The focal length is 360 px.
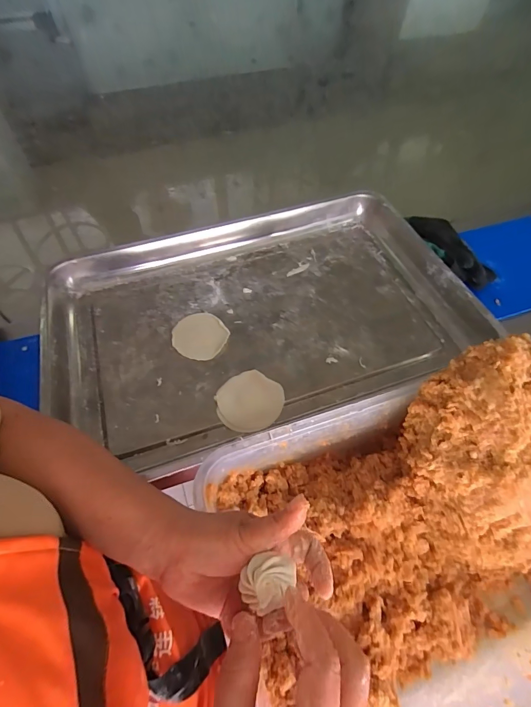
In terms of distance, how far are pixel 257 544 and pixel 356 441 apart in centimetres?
25.2

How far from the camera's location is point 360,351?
521mm

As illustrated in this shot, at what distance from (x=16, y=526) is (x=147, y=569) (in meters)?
0.096

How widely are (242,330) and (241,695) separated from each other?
0.420 m

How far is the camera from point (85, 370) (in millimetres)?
501

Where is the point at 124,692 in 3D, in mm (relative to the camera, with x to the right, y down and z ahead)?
(-94, 227, 239)

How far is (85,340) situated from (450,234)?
2.015ft

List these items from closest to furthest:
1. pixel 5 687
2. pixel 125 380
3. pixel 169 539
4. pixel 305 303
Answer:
pixel 5 687 < pixel 169 539 < pixel 125 380 < pixel 305 303

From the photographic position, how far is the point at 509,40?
0.786m

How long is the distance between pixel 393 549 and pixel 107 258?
565mm

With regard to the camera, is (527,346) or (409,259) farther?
(409,259)

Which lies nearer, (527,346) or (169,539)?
(169,539)

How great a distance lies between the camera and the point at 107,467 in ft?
0.970

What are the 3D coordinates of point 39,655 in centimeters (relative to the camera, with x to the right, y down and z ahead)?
(-11.7, 15.7, 18.6)

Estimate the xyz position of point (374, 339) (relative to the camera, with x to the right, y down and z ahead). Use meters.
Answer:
(0.162, -0.020, 0.531)

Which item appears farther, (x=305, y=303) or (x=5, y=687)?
(x=305, y=303)

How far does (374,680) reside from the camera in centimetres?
32.1

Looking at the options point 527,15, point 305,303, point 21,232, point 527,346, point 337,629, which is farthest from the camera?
point 21,232

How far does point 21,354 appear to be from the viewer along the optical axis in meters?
0.528

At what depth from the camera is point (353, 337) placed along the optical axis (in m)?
0.530

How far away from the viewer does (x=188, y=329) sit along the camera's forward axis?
0.538 metres

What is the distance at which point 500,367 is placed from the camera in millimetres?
307

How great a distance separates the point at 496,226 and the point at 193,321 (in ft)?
1.935
